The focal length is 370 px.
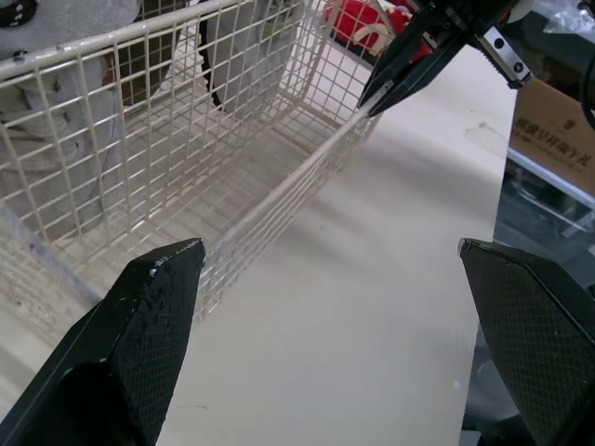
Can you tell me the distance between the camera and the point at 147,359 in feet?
0.212

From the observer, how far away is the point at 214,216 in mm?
247

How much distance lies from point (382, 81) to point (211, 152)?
13.5 centimetres

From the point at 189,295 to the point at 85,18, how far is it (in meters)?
0.120

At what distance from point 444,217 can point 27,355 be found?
0.307 meters

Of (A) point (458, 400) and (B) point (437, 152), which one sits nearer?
(A) point (458, 400)

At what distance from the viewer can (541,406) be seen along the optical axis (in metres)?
0.067

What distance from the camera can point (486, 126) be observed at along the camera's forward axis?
0.464 meters

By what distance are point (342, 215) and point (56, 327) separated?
0.644ft

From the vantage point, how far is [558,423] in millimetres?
63

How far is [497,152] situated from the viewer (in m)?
0.435

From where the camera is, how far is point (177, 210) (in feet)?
0.795

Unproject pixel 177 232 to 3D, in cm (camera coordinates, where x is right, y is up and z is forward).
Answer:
(-7.7, -0.9, 23.2)

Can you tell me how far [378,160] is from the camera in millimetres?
345

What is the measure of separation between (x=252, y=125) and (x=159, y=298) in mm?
263

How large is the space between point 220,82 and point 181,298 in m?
0.203

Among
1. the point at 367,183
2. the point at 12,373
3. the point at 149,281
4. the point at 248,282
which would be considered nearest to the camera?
the point at 149,281

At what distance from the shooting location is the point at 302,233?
0.862ft

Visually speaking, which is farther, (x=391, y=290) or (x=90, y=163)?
(x=391, y=290)

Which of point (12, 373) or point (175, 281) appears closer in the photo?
point (175, 281)

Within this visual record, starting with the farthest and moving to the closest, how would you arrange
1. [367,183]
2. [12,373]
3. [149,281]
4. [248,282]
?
[367,183] > [248,282] > [12,373] > [149,281]

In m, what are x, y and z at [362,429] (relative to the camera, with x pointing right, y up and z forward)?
(0.033, -0.112, 0.191)

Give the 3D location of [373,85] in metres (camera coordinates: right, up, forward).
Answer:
(0.051, 0.091, 0.252)
